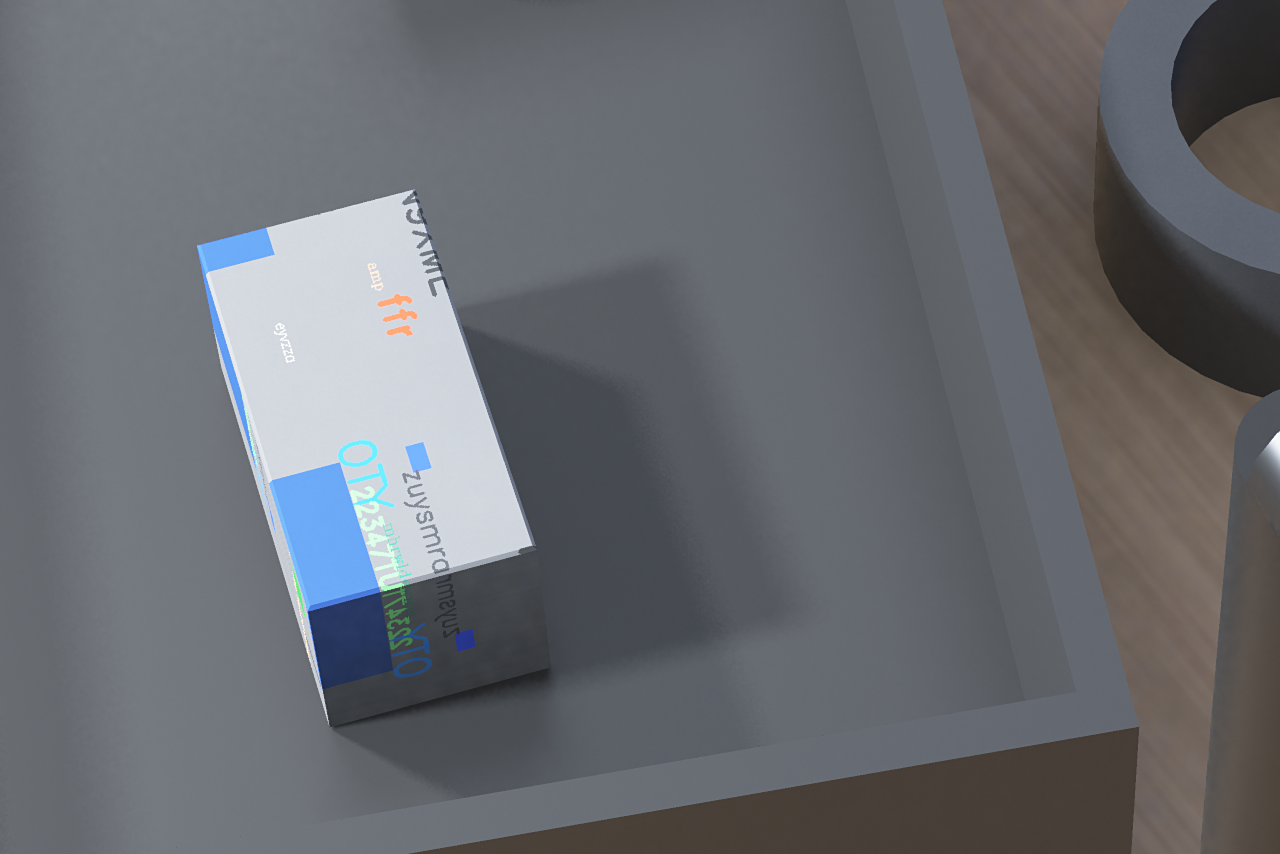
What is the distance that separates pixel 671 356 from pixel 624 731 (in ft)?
0.34

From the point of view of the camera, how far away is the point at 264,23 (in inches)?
48.10

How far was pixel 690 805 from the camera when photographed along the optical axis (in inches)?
39.57

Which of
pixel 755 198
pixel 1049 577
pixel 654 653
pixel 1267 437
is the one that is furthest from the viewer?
pixel 755 198

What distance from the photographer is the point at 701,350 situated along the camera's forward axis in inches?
45.61

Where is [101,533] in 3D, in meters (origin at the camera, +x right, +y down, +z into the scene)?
(-0.123, 0.024, 1.137)

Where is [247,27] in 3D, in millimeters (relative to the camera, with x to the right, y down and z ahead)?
(-96, -98, 1221)

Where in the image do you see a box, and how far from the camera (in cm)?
[376,458], 108.6 cm

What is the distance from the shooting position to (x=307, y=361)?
110.2 centimetres

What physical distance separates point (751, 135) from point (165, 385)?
15.3 cm

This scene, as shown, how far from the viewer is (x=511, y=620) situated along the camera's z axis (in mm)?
1090

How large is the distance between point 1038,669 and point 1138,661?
0.152 ft

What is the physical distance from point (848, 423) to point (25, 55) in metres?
0.23

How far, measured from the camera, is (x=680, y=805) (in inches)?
39.56

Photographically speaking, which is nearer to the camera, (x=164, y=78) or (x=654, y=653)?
(x=654, y=653)

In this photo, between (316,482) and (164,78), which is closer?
(316,482)

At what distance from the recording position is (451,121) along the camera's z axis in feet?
3.94

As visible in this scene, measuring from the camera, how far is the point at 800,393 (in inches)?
45.28
